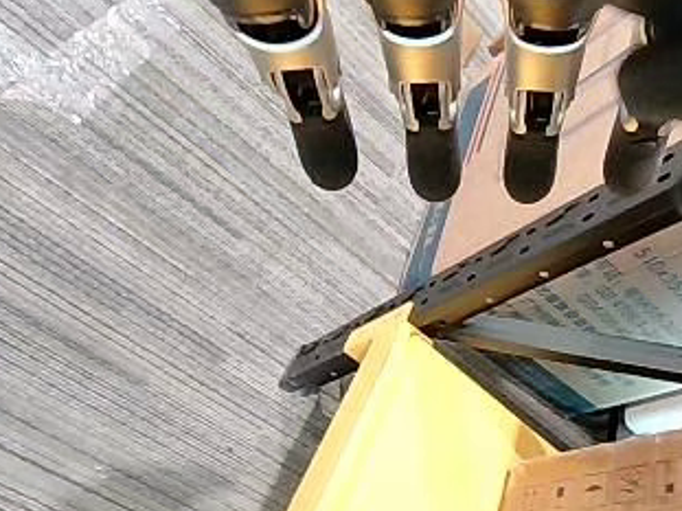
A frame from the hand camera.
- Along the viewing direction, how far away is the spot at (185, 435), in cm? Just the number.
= 64.0
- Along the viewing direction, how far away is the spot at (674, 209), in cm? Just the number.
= 37.0
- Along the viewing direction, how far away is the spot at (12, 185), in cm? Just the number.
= 66.2
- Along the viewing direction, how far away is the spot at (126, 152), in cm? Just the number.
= 73.3
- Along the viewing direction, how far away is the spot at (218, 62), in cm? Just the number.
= 83.5
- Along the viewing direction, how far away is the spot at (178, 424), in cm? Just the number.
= 64.0
